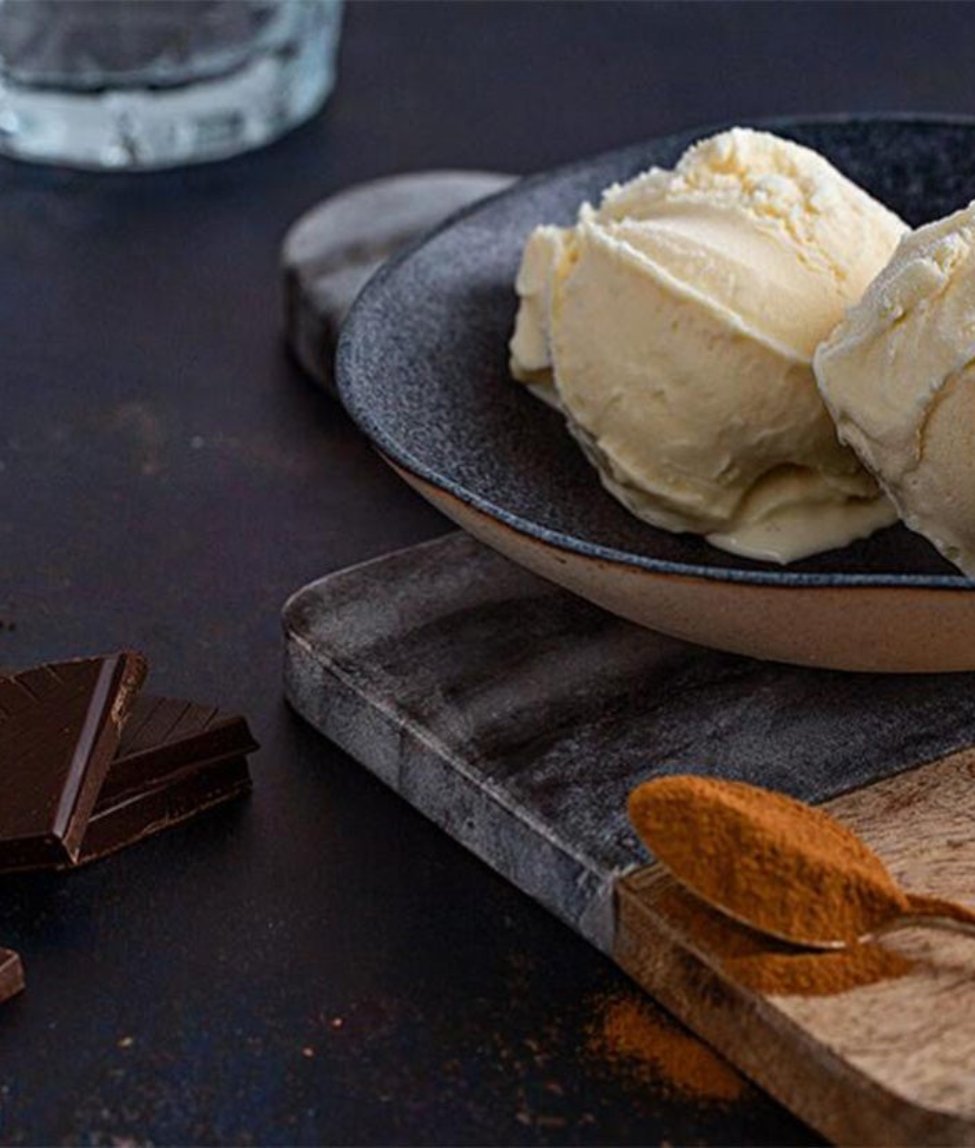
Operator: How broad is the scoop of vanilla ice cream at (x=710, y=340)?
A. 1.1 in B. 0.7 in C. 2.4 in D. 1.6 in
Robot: C
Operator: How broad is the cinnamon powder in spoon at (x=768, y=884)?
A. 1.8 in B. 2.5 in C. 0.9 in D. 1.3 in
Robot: C
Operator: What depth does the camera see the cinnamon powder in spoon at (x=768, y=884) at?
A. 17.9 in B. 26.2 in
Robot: A
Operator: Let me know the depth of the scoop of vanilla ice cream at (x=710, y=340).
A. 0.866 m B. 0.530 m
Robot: B
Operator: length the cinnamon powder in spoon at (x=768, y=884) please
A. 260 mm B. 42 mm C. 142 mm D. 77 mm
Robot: B
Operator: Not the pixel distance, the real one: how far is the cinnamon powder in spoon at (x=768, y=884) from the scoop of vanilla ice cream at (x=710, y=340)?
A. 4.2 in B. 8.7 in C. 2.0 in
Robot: A
